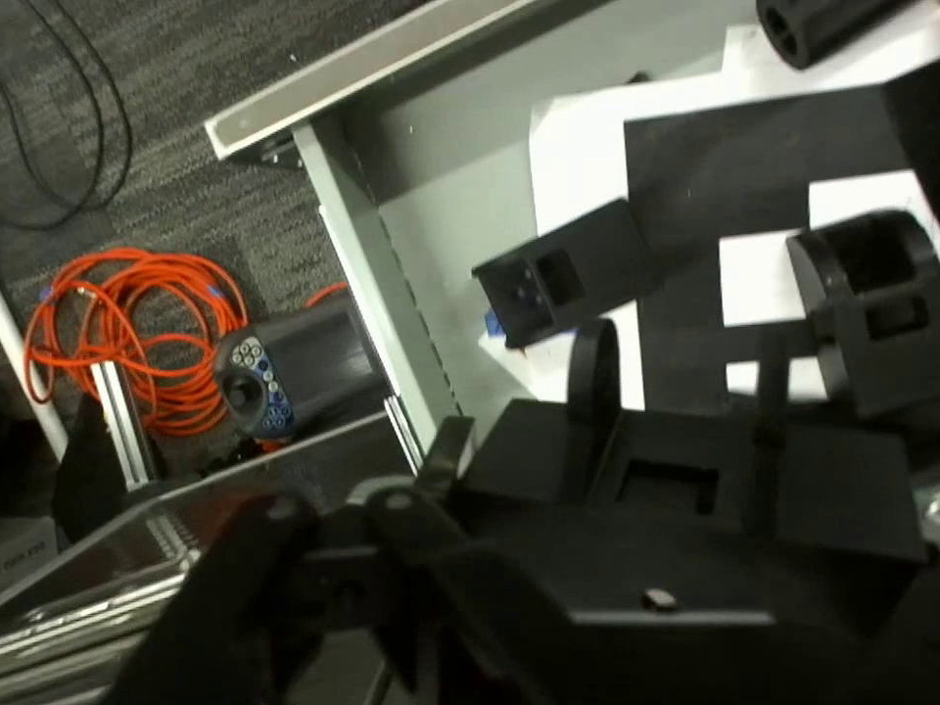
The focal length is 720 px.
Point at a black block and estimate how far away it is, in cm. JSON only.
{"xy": [592, 263], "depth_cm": 32.4}
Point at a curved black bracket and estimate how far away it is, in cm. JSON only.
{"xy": [852, 319], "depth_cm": 30.7}
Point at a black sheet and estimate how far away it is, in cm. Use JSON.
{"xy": [717, 163], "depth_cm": 34.5}
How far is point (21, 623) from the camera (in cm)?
55.7
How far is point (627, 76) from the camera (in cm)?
34.9
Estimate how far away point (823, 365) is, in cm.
34.7
